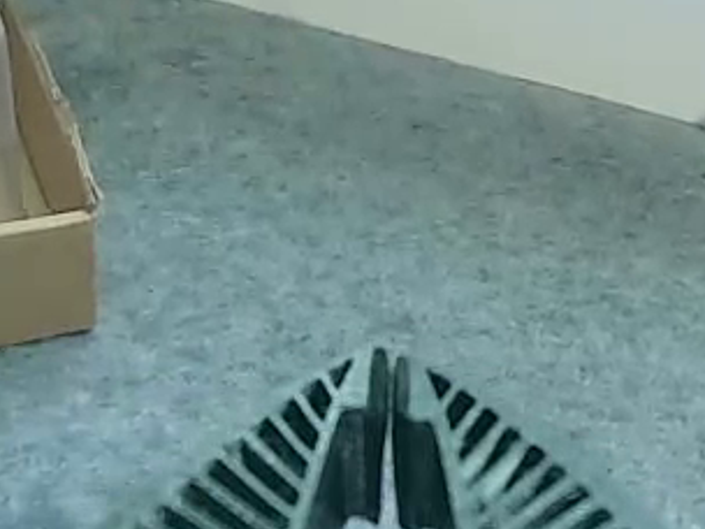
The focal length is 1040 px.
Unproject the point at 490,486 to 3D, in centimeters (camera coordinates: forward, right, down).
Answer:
(10.5, 1.4, 2.2)

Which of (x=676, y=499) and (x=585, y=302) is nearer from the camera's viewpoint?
(x=676, y=499)

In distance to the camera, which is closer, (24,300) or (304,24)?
(24,300)

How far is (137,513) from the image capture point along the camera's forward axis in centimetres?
9.9

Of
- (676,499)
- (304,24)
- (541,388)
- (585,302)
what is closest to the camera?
(676,499)

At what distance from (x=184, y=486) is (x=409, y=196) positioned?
0.934 ft

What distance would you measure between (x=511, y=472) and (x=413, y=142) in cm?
31.3

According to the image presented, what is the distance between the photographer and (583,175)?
0.403 meters

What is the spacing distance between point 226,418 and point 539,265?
0.405ft

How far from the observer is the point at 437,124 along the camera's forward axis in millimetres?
425

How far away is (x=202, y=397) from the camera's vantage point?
29.7 centimetres

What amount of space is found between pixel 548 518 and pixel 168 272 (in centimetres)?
24.9

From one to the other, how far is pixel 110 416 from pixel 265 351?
0.047 m

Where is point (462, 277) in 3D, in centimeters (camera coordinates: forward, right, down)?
(34.7, 3.7, 0.4)

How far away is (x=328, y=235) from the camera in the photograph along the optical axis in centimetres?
35.9

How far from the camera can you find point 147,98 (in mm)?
421

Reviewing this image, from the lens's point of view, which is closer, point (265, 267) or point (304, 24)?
point (265, 267)

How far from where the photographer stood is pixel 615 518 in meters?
0.100

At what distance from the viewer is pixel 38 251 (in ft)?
0.945

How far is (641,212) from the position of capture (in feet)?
1.265

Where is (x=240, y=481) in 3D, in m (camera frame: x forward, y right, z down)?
(0.104, -0.011, 0.021)

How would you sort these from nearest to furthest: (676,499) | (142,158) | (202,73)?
(676,499) → (142,158) → (202,73)

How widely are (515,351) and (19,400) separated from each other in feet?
0.458
